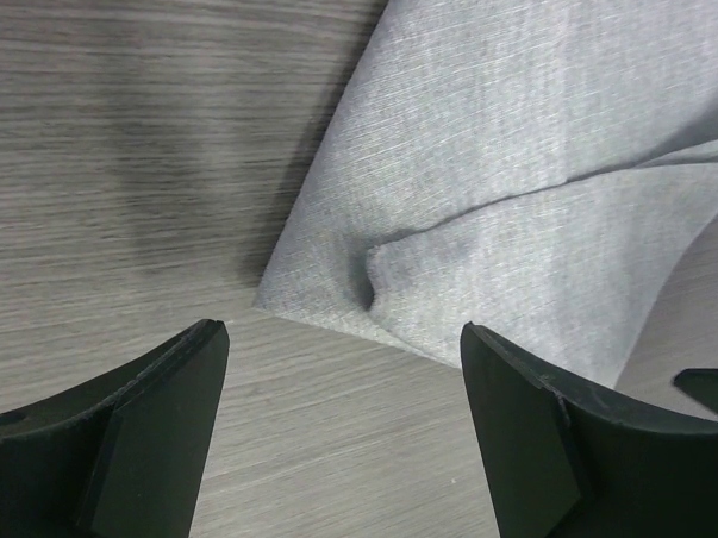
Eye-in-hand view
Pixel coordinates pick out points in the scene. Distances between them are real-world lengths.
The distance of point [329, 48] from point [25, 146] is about 0.107 meters.
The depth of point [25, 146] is 0.143 meters.
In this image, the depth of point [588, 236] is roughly 0.266 meters.
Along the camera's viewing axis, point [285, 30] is 0.164 meters out.
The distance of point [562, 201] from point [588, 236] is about 0.034 meters.
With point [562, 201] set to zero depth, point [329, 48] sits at -0.074 meters.
